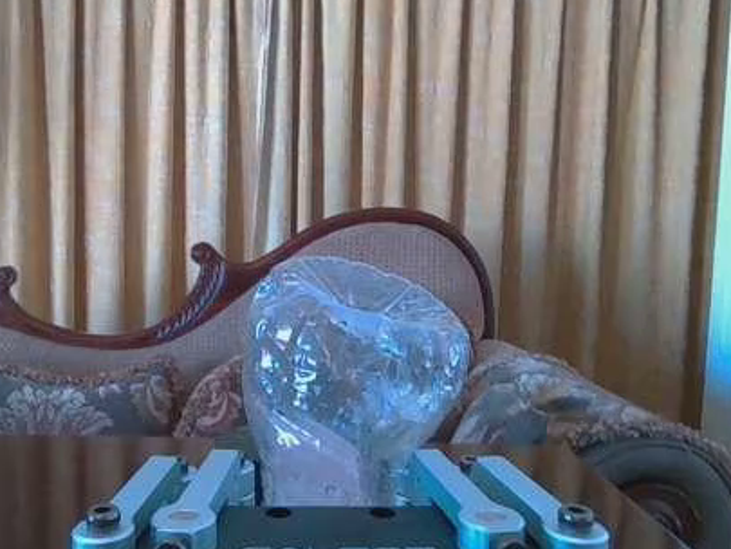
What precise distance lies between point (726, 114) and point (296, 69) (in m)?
1.340

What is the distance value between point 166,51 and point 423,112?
3.003ft

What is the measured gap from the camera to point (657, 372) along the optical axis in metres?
2.697

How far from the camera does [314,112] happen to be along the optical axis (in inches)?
97.97

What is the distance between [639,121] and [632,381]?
0.935 meters

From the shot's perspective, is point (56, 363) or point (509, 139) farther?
point (509, 139)

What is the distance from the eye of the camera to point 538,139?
2.586 metres

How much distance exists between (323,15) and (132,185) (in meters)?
0.887

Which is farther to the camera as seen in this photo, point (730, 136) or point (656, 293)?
point (656, 293)

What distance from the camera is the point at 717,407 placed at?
2.240 metres

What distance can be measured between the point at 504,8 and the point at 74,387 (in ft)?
6.240

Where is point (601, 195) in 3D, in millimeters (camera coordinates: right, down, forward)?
(827, -278, 2619)

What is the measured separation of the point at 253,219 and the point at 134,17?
80.1 cm

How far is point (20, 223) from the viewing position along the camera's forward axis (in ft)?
7.625

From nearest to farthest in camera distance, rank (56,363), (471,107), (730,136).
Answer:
(56,363) → (730,136) → (471,107)

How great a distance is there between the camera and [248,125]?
242.0cm

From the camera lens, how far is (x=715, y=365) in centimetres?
225.5

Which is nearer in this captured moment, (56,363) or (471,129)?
(56,363)

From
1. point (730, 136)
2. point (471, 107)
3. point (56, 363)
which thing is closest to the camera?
point (56, 363)

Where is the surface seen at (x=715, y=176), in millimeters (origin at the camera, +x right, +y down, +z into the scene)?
(1212, -344, 2628)

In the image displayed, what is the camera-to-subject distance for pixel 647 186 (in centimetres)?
266.4

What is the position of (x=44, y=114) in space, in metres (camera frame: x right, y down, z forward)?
(-1.112, -0.556, 2.337)

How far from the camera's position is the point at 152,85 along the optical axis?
2.360 metres
